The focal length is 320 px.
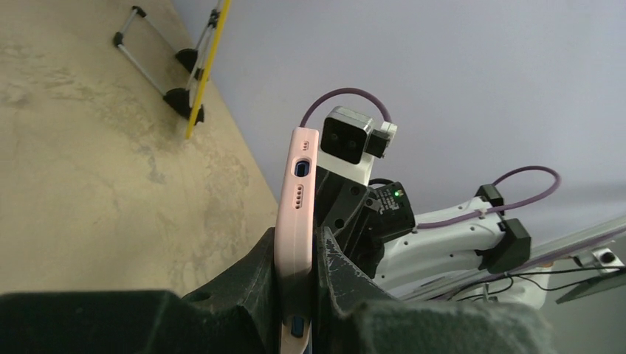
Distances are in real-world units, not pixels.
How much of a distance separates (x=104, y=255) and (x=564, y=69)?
33.89 inches

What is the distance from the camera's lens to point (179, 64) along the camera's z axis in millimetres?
602

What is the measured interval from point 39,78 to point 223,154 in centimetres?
32.3

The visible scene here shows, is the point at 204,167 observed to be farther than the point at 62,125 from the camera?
Yes

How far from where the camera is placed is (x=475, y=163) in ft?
2.391

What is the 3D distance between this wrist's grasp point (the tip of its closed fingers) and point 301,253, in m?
0.048

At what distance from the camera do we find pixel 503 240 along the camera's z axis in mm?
426

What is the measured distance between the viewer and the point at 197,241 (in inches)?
17.01

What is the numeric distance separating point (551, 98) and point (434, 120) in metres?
0.244

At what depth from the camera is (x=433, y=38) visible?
681 millimetres

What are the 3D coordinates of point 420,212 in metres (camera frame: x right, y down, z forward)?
(0.250, 0.080, 0.772)

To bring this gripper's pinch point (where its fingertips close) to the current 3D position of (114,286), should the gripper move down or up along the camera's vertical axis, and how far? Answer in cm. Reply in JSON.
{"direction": "down", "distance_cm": 7.4}

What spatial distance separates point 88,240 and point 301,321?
273 mm

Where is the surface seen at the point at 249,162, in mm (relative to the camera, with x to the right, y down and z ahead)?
(-156, -40, 722)

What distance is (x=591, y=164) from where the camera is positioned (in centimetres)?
69.5

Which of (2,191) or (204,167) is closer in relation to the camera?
(2,191)

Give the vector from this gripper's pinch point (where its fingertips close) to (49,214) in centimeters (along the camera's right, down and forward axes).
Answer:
(-22.0, 0.4, 11.8)

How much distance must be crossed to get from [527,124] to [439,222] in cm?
43.9

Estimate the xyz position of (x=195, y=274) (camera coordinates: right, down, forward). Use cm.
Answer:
(-15.5, 12.0, 40.0)

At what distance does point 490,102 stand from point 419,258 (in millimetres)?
443

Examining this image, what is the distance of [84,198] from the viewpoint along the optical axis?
30.2cm

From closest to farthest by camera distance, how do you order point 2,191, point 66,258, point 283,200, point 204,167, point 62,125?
point 283,200
point 2,191
point 66,258
point 62,125
point 204,167

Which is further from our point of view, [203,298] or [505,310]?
[203,298]

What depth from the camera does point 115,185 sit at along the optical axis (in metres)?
0.343

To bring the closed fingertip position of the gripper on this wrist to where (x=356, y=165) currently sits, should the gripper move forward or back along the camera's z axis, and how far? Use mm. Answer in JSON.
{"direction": "forward", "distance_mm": 148}

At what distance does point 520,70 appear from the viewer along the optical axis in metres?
0.671

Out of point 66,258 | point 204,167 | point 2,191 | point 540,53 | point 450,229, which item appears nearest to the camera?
point 2,191
